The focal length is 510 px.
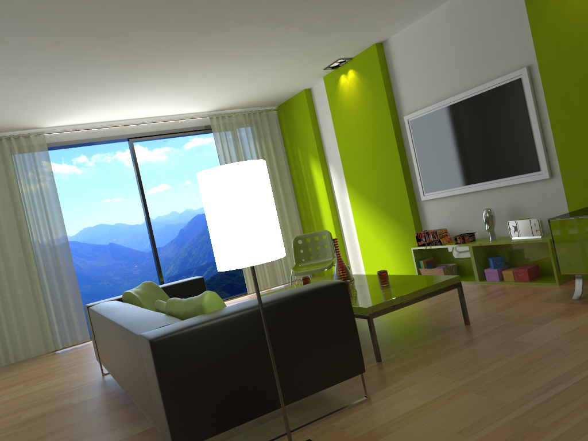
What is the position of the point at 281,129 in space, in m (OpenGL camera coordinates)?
(-0.20, 1.39, -7.76)

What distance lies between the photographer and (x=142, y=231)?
41.7 feet

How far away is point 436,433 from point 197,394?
1.00 m

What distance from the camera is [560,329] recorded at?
9.90ft

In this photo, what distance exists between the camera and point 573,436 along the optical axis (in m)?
1.85

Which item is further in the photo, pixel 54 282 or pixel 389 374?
pixel 54 282

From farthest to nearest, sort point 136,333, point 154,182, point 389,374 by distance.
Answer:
point 154,182, point 389,374, point 136,333

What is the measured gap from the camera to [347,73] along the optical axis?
20.0 ft

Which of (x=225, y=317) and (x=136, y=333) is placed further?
(x=136, y=333)

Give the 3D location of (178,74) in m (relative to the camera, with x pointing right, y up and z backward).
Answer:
(-1.17, 1.49, -5.18)

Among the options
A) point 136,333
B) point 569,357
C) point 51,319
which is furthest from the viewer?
point 51,319

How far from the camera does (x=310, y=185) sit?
733 centimetres

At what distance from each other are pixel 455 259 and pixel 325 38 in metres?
2.61

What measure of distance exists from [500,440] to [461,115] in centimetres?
353

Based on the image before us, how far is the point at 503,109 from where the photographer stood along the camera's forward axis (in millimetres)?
4438

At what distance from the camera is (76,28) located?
3654 millimetres

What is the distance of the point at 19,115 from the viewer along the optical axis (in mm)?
5402

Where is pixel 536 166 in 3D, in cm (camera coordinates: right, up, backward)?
(203, 46, -427)

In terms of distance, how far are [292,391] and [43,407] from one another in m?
2.37

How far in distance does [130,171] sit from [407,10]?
31.2ft

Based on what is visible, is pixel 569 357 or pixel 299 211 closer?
pixel 569 357

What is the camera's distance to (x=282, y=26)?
4494mm

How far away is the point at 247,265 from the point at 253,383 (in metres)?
0.66
